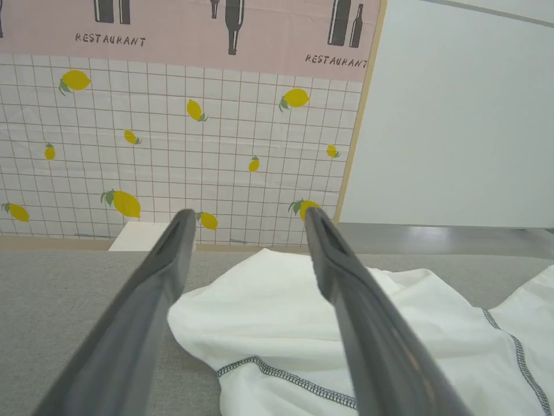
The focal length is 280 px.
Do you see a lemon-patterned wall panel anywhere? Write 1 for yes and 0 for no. 1
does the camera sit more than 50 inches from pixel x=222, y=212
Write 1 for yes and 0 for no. 0
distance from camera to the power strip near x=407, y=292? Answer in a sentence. There isn't a power strip in this view.
